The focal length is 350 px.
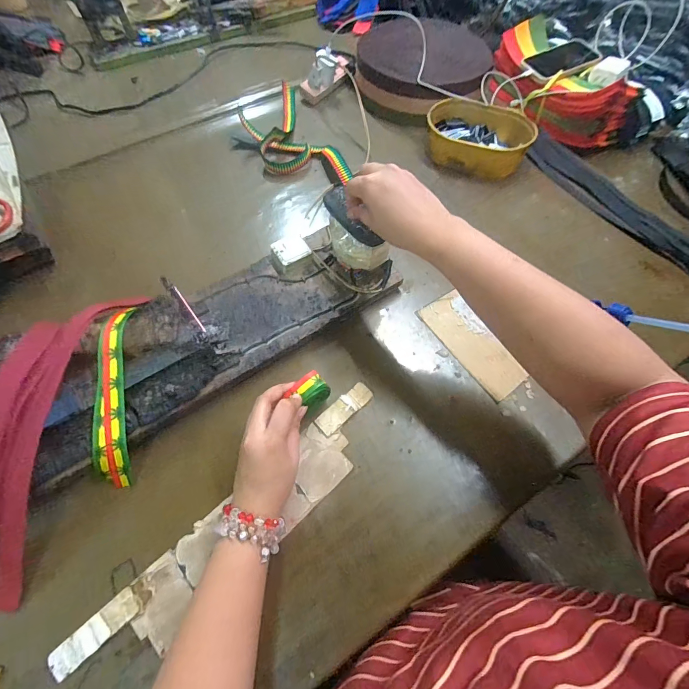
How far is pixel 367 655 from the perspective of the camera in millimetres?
323

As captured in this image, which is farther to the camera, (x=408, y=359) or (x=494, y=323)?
(x=408, y=359)

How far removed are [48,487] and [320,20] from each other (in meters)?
1.103

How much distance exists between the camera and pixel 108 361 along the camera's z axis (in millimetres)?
384

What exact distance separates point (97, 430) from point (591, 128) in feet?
2.942

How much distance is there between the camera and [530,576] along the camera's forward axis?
1.483 feet

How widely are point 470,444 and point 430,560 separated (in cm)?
13.3

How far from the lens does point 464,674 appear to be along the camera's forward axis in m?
0.222

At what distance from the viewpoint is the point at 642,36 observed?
634mm

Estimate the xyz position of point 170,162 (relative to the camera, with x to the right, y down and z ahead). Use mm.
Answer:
(-325, -340, 652)

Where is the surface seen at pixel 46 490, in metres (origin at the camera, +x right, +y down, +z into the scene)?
(-0.307, 0.151, 0.361)

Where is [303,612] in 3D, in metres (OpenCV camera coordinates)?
(-0.041, 0.268, 0.350)

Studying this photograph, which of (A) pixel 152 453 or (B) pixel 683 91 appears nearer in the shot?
(A) pixel 152 453

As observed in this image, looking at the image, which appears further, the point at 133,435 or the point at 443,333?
the point at 443,333

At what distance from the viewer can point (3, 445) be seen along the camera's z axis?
341mm

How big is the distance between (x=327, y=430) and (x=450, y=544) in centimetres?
18.1

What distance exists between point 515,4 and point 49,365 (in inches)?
43.36

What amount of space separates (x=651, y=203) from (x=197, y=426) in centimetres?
90.5

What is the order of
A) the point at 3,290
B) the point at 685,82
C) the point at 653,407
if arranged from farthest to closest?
the point at 685,82 → the point at 3,290 → the point at 653,407

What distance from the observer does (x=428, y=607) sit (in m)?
0.393

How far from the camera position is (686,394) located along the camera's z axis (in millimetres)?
256

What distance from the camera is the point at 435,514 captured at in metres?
0.390

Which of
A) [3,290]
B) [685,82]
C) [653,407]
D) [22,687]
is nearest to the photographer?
[653,407]
